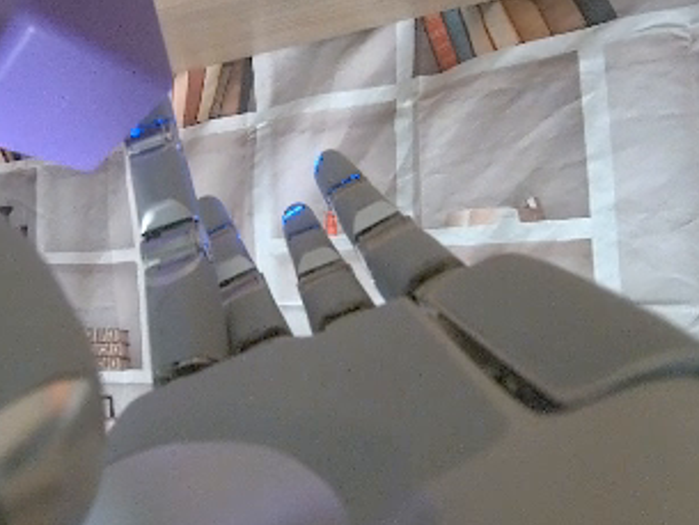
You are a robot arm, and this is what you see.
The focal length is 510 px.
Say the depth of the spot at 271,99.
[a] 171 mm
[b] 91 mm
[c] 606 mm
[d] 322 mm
[c] 606 mm

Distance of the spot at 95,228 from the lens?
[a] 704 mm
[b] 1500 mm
[a] 704 mm

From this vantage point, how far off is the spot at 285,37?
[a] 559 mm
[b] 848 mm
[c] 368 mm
[a] 559 mm

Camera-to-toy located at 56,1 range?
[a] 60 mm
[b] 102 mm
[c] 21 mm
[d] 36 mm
[b] 102 mm

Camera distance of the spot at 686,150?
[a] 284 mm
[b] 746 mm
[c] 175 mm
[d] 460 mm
[d] 460 mm

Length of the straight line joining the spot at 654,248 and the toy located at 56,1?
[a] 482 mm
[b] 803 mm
[a] 482 mm

